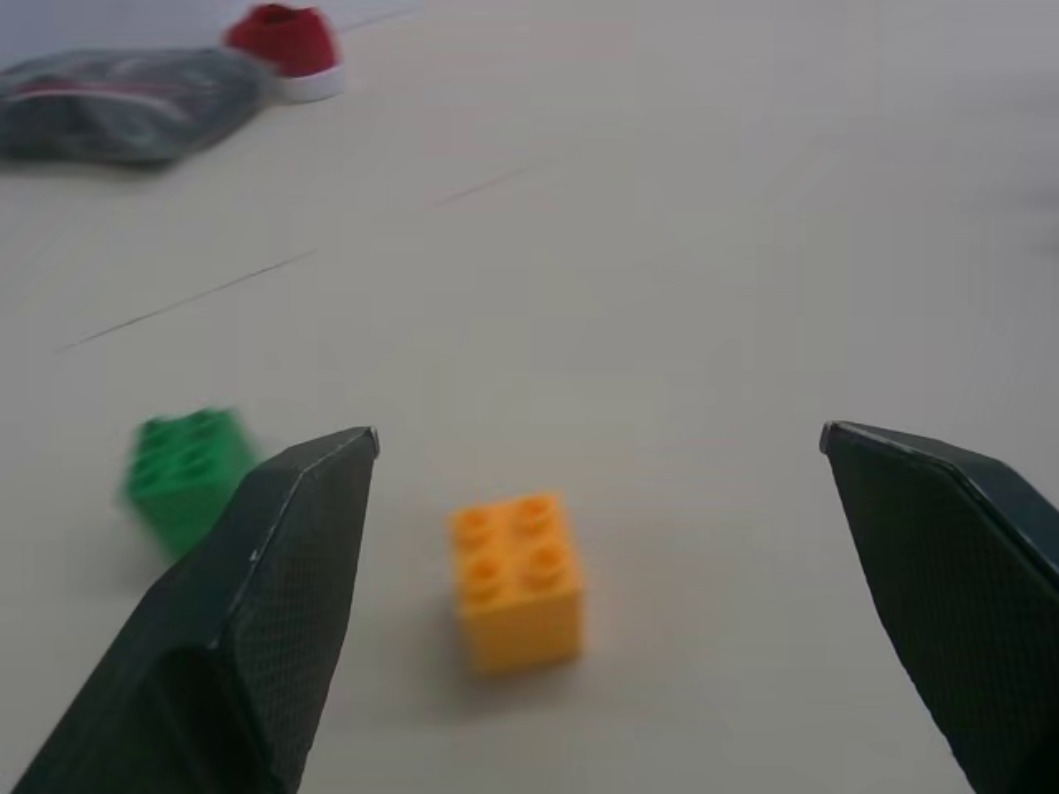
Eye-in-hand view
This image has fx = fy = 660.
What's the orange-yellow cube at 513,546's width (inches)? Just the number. 1.1
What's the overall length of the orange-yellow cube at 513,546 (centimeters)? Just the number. 4.3
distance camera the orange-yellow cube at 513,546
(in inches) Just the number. 6.1
